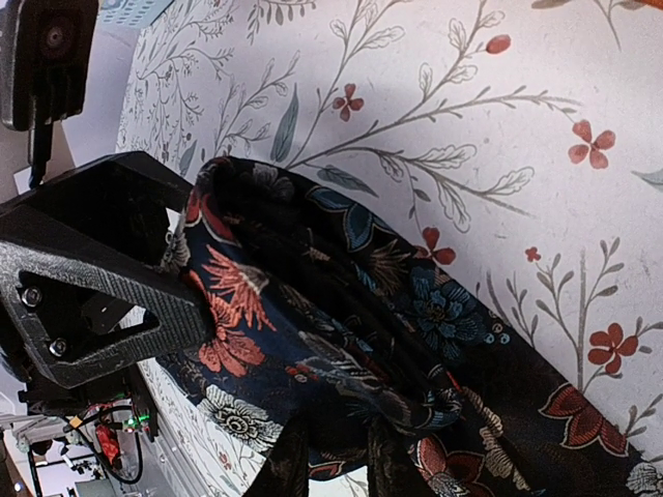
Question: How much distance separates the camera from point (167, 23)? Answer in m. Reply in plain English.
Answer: Seen from the camera, point (167, 23) lies at a depth of 0.279 m.

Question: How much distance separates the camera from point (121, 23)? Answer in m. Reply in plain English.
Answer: Point (121, 23) appears at a camera distance of 0.298 m.

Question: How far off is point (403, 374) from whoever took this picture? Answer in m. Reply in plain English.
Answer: The range from the camera to point (403, 374) is 0.089 m.

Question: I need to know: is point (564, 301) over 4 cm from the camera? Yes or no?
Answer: yes

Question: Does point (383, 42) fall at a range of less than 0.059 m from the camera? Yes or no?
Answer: no

